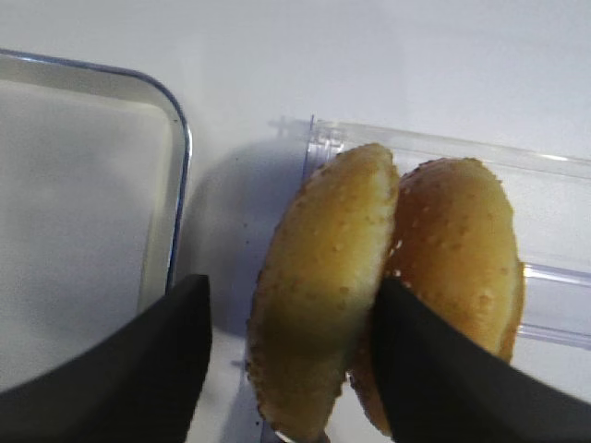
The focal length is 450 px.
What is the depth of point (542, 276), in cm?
21.3
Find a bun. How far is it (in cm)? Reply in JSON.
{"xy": [323, 271], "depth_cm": 10.9}
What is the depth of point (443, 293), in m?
0.118
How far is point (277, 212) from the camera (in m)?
0.217
